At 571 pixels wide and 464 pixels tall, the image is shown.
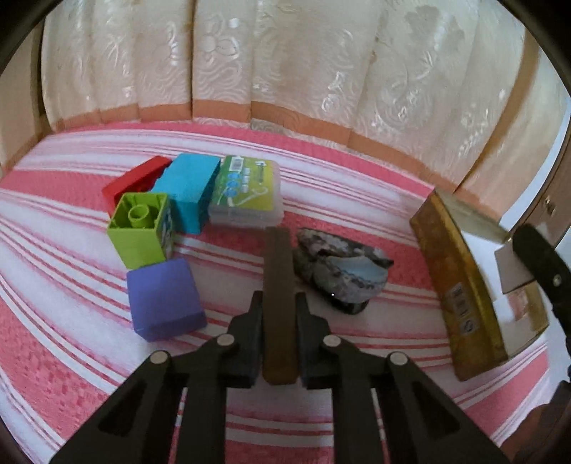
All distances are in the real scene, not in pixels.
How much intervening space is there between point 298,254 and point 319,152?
20.5 cm

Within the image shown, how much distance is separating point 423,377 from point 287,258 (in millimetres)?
92

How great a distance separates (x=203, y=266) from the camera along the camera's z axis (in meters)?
0.14

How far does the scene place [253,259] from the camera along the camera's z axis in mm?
151

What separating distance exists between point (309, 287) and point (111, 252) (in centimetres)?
14.7

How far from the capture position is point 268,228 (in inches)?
5.47

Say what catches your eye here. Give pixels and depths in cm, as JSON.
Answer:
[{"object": "purple block", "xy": [164, 300], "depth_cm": 9.8}, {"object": "gold tin", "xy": [457, 286], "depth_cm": 14.0}, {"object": "thin brown flat bar", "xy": [280, 271], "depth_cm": 11.7}, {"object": "green label", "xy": [246, 189], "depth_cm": 15.7}, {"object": "green block", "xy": [141, 228], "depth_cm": 9.5}, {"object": "teal block", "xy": [189, 189], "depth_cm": 13.6}]

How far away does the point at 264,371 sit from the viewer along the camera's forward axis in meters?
0.08

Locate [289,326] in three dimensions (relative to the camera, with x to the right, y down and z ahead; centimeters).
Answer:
(0.5, 3.8, 9.6)

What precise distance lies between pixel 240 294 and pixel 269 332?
4.3 cm

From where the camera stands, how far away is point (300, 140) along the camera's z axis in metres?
0.30

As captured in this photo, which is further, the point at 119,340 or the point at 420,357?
the point at 420,357

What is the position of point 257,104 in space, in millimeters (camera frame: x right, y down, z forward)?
(-34, -214, 284)

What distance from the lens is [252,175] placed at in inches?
6.67

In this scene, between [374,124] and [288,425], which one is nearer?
[288,425]

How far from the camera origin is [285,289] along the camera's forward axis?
110 mm

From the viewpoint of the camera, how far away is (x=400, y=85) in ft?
0.70

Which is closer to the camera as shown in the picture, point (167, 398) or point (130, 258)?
point (167, 398)
